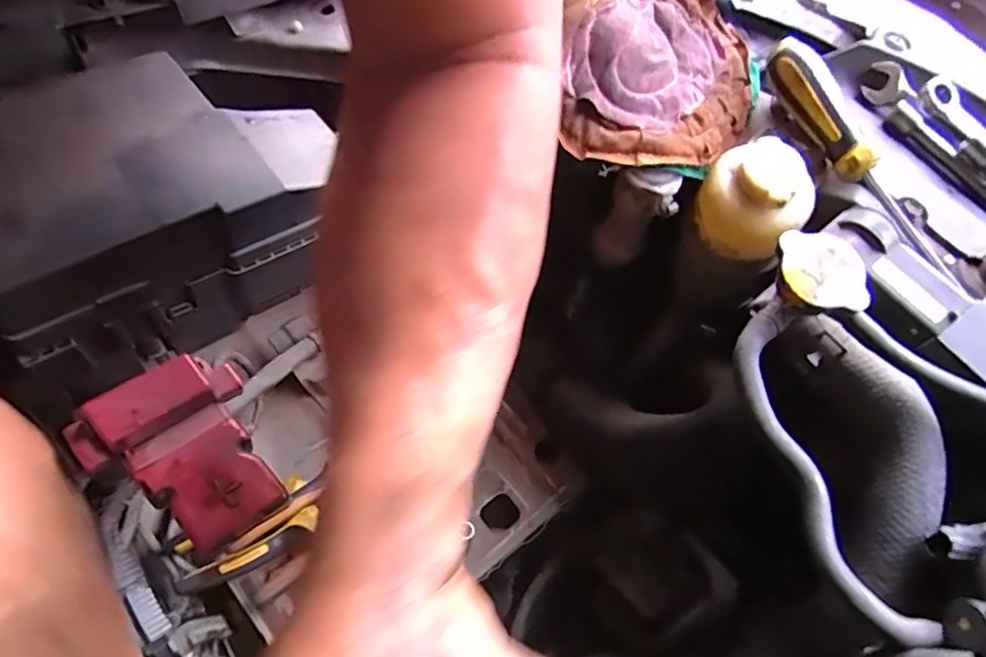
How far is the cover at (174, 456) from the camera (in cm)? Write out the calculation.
Opposite edges: (133, 377), (221, 548)
Physical size across the view ≈ 10.1 cm
Apparent size = √((221 - 133)² + (548 - 377)²) = 192 px
Focal length ≈ 600 px
Depth = focal length × physical size / apparent size = 600 × 10.1 / 192 = 31.6 cm
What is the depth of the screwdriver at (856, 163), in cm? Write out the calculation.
Opposite edges: (796, 38), (940, 272)
Physical size across the view ≈ 18.3 cm
Apparent size = √((940 - 796)² + (272 - 38)²) = 275 px
Depth = focal length × physical size / apparent size = 600 × 18.3 / 275 = 39.9 cm
